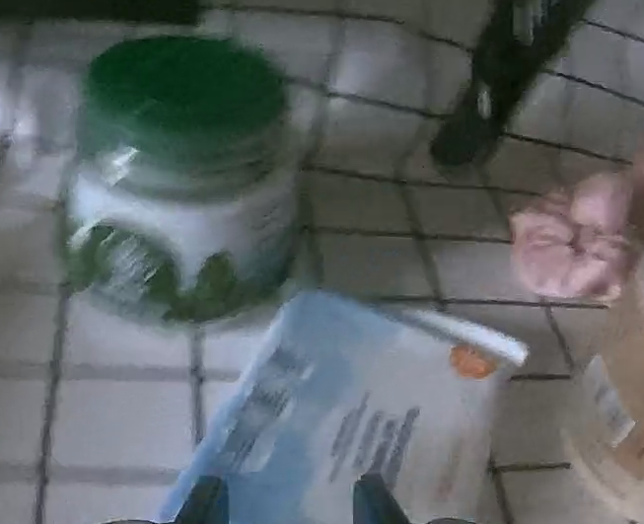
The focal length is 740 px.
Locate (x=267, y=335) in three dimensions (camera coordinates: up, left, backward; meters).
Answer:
(-0.023, 0.017, -0.240)

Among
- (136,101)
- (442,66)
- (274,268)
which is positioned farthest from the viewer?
(442,66)

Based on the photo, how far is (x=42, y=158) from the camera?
289mm

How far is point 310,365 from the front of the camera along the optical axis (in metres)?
0.23

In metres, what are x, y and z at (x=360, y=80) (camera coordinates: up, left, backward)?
(0.081, -0.017, -0.326)

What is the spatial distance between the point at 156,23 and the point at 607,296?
0.655 feet

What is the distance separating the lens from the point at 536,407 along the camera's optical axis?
0.25m

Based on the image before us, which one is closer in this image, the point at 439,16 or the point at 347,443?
the point at 347,443

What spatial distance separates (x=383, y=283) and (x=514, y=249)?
0.203ft

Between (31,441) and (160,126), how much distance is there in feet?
0.33

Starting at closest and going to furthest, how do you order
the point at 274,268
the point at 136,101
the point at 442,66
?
the point at 136,101 → the point at 274,268 → the point at 442,66

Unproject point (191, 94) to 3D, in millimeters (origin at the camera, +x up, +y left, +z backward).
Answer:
(50, 38, -216)

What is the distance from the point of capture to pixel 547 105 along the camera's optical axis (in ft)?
1.22

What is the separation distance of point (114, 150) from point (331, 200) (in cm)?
13.0

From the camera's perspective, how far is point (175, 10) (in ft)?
0.76

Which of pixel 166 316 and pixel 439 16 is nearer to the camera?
pixel 166 316

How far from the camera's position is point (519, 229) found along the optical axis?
30.8cm

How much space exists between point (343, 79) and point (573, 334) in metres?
0.15

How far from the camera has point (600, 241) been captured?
291 mm

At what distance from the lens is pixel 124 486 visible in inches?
7.99

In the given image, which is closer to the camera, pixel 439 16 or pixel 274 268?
pixel 274 268

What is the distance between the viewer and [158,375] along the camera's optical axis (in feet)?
0.77

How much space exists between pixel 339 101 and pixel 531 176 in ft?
0.36
